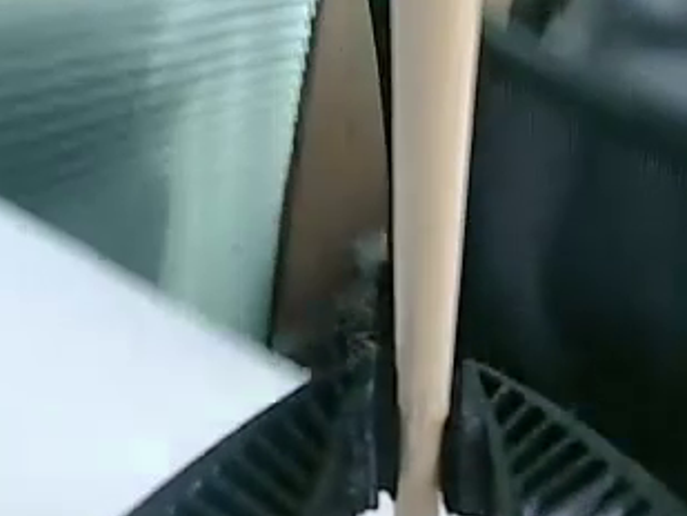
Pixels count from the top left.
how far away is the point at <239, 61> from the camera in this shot 1110 millimeters
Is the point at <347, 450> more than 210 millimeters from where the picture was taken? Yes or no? no
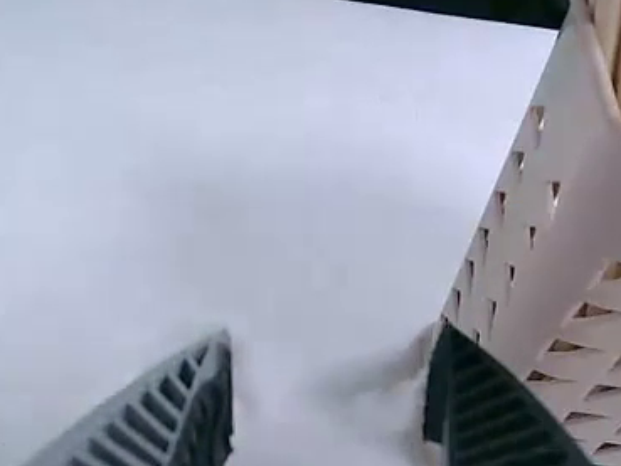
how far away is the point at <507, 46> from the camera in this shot 439 millimeters
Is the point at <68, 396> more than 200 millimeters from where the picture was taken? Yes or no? yes
